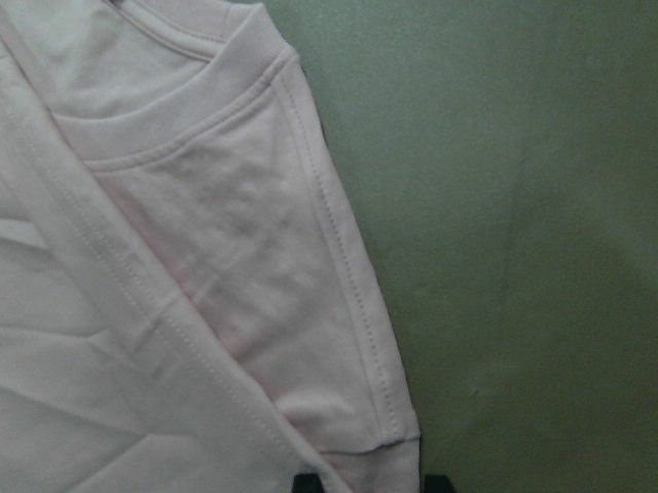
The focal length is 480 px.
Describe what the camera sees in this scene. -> A pale, pinkish garment with visible stitching lies folded on a plain greenish surface. It fills the left side of the view, while the right side is mostly empty. Two small dark tips poke in at the bottom edge.
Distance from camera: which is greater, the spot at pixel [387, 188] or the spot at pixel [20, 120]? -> spot at pixel [20, 120]
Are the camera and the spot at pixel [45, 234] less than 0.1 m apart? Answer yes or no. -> No
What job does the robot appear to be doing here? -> Probably folding or handling clothing
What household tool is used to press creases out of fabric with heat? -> A clothes iron
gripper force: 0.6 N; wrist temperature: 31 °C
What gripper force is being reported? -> The gripper force reading is 0.6 N.
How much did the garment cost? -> The photo can't tell.
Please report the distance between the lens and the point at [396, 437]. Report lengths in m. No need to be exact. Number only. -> 0.15
